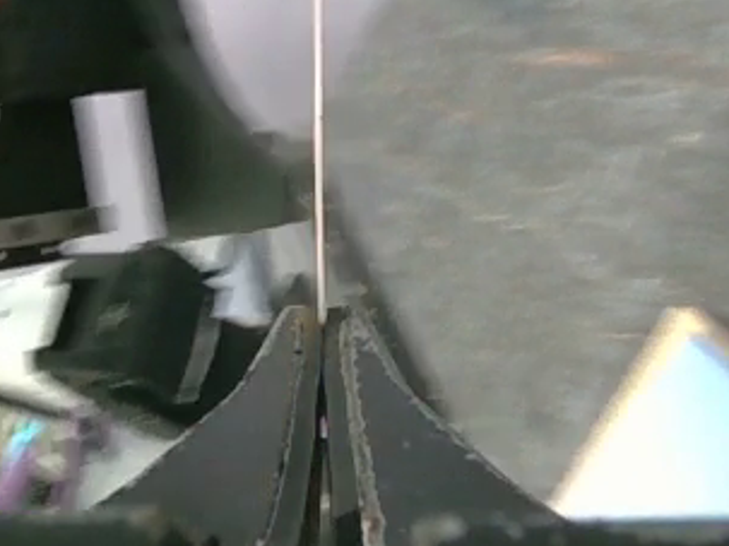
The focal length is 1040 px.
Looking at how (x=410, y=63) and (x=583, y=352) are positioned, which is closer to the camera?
(x=583, y=352)

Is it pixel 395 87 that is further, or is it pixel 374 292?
pixel 395 87

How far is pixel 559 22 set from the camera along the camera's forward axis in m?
0.50

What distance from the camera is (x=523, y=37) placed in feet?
1.74

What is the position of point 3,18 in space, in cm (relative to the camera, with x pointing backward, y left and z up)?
(-30.5, 10.9, 7.7)

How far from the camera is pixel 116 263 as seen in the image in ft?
1.62

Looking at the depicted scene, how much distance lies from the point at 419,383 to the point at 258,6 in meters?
0.39

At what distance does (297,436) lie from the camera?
9.5 centimetres

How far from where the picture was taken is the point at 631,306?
393 mm

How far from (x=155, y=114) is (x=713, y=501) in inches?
8.13

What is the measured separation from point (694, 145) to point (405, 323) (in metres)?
0.19

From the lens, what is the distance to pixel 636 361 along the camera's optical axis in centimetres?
38.0

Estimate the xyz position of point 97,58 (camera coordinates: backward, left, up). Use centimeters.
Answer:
(-32.2, 8.4, 6.8)

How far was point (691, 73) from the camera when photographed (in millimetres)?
407

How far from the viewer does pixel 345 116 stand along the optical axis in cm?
70.9

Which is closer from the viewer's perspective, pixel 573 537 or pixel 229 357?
pixel 573 537

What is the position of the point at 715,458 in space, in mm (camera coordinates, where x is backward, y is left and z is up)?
(-327, -108, -57)

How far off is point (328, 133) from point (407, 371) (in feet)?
0.82

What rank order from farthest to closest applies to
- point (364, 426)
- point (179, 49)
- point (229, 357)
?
point (229, 357) > point (179, 49) > point (364, 426)

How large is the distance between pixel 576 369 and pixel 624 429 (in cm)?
4.4

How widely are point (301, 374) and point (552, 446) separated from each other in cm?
30.6

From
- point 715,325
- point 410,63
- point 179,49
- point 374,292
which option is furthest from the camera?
point 410,63

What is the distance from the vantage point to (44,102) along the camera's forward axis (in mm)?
319
